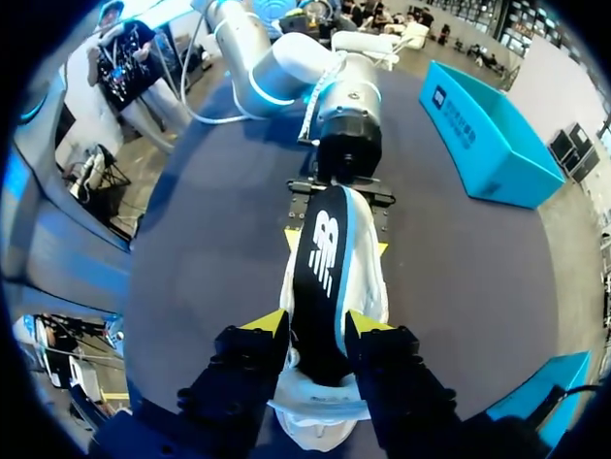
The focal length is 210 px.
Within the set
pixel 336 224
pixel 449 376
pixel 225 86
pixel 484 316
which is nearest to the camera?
pixel 336 224

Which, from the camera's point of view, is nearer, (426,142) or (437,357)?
(437,357)

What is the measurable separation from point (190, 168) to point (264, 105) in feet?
0.64

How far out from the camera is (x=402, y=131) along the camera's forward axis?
37.3cm

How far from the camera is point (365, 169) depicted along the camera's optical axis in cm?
21.7

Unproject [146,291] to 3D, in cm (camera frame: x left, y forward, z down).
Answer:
(27.0, 25.6, 10.1)

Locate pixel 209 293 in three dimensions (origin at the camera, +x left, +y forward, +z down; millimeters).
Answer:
(136, 254, 88)

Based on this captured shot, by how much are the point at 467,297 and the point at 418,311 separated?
95mm

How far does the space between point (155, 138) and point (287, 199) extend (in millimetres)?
1629

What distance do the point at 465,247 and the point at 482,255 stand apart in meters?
0.04

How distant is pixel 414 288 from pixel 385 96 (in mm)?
495

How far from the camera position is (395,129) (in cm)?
37.5

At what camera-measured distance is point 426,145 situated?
13.99 inches

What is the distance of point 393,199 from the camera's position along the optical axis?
0.765ft

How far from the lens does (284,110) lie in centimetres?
41.6

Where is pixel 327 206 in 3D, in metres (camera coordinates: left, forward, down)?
(-0.017, 0.154, -0.018)

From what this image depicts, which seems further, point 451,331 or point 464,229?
point 464,229

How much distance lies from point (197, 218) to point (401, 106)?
0.54m

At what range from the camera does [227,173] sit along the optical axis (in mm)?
341

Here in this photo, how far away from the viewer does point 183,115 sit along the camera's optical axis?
118.9cm

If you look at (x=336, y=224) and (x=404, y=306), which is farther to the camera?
(x=404, y=306)

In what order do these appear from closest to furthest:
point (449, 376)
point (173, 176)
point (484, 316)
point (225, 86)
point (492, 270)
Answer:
point (449, 376), point (484, 316), point (492, 270), point (173, 176), point (225, 86)

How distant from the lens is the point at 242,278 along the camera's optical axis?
262mm
